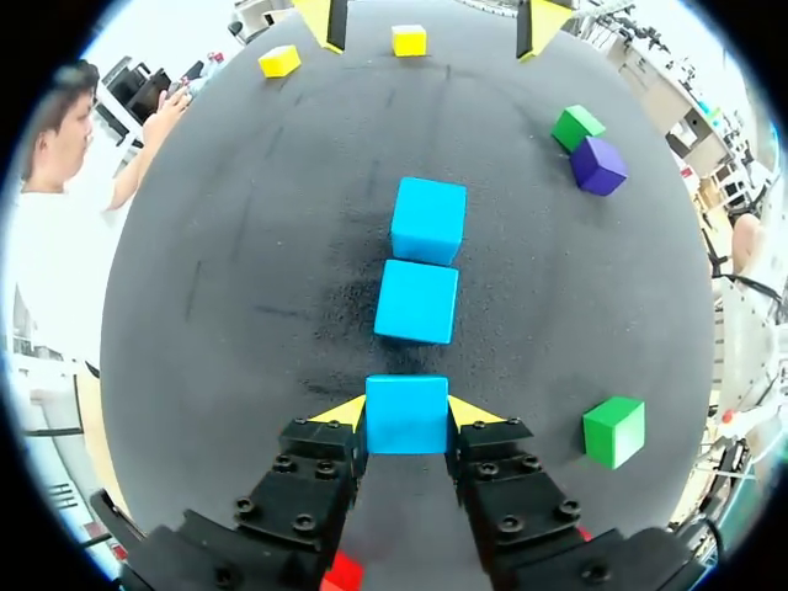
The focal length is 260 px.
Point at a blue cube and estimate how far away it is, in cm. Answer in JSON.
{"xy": [427, 221], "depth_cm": 10.7}
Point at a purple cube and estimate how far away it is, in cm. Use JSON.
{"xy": [597, 165], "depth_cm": 11.8}
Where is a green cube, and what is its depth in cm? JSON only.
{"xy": [606, 446], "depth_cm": 9.3}
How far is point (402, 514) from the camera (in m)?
0.110
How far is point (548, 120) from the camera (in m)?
0.159
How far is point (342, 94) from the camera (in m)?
0.162
